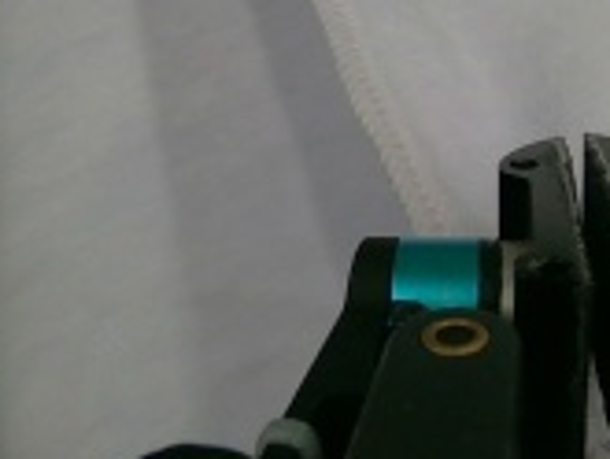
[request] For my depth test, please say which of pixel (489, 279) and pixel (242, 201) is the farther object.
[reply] pixel (242, 201)
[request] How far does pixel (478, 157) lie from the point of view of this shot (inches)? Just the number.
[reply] 7.0
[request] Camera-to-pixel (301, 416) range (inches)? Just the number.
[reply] 3.0
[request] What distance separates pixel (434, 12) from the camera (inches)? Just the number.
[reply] 8.2
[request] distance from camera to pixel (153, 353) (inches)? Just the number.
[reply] 7.8
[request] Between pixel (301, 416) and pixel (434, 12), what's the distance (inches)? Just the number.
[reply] 6.1
